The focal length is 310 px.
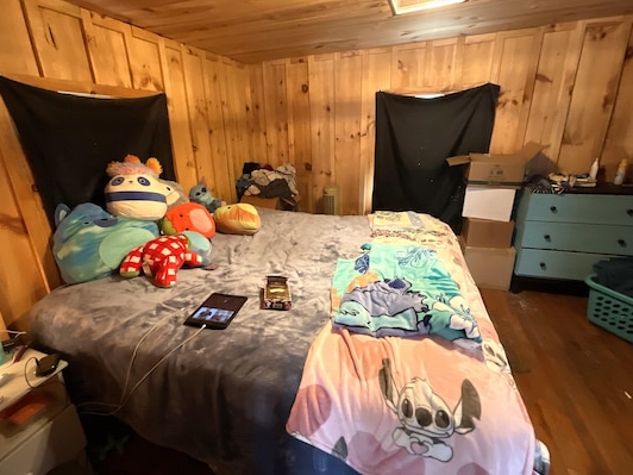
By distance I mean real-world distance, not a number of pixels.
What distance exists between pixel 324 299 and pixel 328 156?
235 cm

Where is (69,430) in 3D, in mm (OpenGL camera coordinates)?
(-957, -743, -1173)

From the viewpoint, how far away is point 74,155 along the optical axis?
1558 mm

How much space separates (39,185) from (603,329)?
11.3 feet

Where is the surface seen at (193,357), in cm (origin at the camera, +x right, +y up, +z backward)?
(-42, -40, -104)

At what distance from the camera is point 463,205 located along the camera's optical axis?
113 inches

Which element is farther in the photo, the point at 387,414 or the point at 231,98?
the point at 231,98

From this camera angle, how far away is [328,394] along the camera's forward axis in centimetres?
91

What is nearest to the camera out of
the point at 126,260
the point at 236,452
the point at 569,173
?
the point at 236,452

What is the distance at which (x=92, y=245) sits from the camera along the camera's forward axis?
1.45 metres

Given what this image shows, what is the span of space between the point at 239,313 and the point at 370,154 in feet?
8.18

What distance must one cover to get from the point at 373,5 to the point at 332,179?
184 centimetres

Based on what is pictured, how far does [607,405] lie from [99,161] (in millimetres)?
2958

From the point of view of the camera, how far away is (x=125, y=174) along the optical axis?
1.67 metres

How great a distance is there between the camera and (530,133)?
284cm

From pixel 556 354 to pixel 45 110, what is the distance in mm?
3120

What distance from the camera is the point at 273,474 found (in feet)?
3.35

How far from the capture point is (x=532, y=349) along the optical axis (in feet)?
6.87

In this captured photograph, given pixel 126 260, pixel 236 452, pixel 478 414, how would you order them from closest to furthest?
pixel 478 414
pixel 236 452
pixel 126 260

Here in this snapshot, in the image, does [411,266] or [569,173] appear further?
[569,173]

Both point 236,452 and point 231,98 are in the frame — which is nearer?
point 236,452

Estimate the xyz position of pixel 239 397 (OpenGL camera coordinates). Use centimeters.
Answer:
(-24, -49, -98)

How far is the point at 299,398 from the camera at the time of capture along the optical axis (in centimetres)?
92
